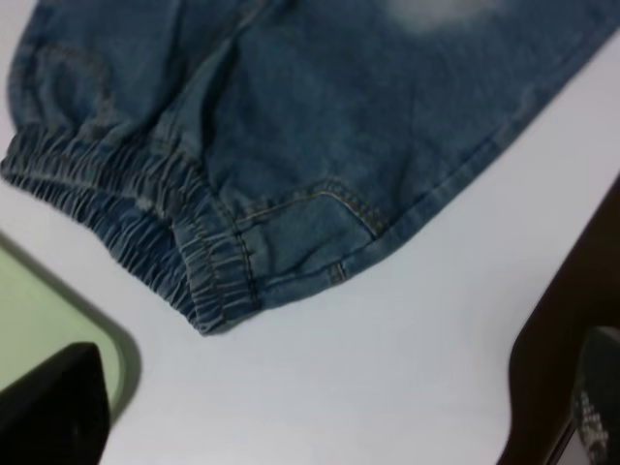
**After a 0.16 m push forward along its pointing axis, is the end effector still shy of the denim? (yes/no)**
yes

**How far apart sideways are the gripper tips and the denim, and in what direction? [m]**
left by 0.043

